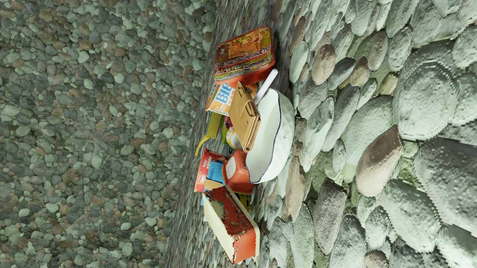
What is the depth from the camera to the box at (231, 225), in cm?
74.4
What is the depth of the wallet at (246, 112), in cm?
76.5
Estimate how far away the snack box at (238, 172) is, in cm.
83.9
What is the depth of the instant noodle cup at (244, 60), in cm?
90.3
